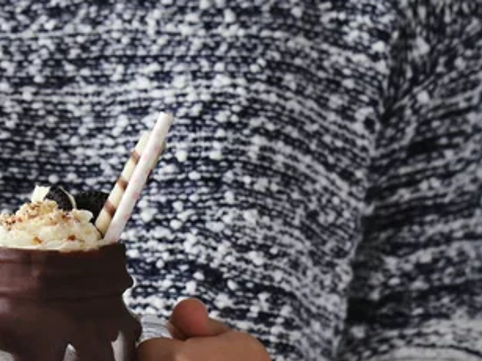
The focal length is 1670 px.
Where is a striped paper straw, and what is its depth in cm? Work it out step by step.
Pixel: (138, 178)
Opposite edges: (107, 242), (168, 113)
Size in pixels = √((168 − 107)² + (242 − 113)²) = 143 px
Real size ≈ 6.3 cm
Distance = focal length × real size ÷ size in pixels = 1670 × 6.3 ÷ 143 = 73.6 cm
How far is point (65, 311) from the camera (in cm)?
72.5
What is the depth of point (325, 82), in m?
0.95
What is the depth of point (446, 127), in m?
0.98
